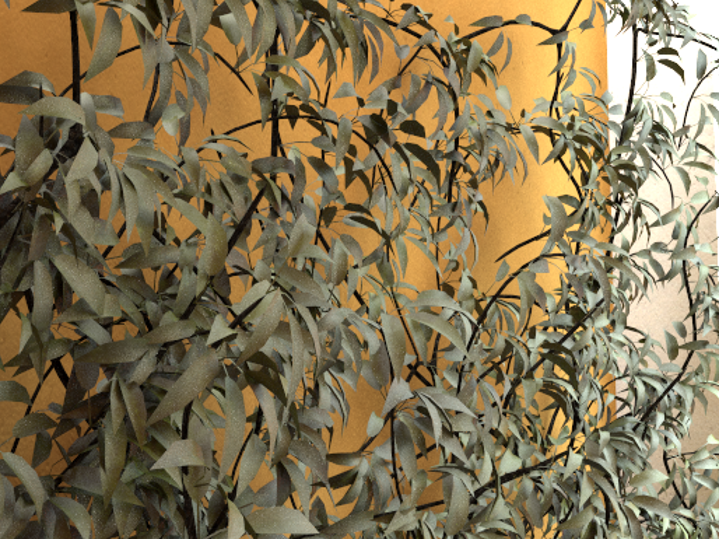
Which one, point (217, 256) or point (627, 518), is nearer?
point (217, 256)

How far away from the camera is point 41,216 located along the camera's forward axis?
1.15 meters

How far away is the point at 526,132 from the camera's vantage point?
2.15m

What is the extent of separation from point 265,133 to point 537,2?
1.06 meters

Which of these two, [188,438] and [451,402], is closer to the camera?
[188,438]

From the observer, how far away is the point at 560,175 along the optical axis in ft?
9.28

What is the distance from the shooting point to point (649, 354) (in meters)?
2.51

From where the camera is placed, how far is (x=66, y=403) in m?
1.24

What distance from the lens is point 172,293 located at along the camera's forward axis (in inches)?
53.0

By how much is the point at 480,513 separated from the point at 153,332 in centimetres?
56

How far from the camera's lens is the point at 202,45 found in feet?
4.66

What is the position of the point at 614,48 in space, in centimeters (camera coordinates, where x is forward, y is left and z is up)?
(308, -61, 53)

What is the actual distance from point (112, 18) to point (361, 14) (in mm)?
565

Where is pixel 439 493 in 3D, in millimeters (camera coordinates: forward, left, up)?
(2313, -150, -418)

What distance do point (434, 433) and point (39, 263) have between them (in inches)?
18.9

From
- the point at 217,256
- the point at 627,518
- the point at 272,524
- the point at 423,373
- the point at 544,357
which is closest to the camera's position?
the point at 272,524

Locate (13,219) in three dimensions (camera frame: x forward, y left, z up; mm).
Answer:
(1237, 350, 51)

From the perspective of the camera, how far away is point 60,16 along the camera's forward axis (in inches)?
63.4

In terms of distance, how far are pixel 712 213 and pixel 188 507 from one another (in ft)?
6.99

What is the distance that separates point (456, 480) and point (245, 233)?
37 centimetres

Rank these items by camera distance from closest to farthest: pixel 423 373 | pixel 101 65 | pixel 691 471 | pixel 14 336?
pixel 101 65 → pixel 14 336 → pixel 423 373 → pixel 691 471

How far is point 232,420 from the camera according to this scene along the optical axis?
1013mm

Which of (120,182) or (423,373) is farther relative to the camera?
(423,373)
